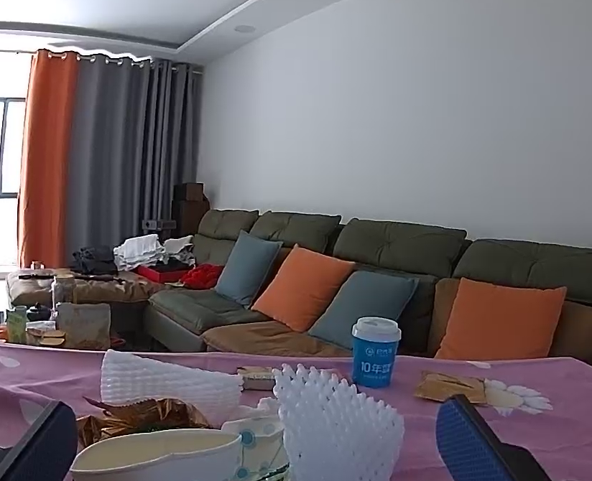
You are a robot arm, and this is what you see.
[request] Can you tell if the spot at x=496, y=95 is more than 300cm away from the camera? Yes or no?
[reply] no
[request] i need the depth for the spot at x=137, y=75
(in centimetres) Leave out the unit.
[reply] 376
[request] For this image, determine the depth of the spot at x=253, y=12. (in centimetres) Leave out the unit.
[reply] 291
[request] If I'm looking through this camera, how far away is the spot at x=117, y=289 in centimetres? Leave out the unit.
[reply] 242
[request] How far is the spot at x=13, y=197 from me, looking through this camera in centimetres? Leave out the unit.
[reply] 363
